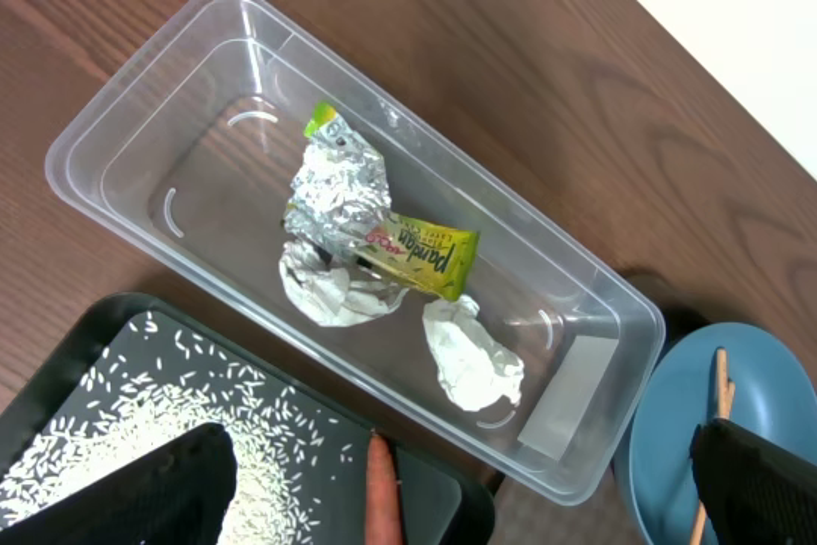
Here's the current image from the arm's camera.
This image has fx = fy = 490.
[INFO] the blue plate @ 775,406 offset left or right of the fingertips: right: 27.6 centimetres
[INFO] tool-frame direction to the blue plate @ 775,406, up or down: down
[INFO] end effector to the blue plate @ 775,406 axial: 26.2 centimetres
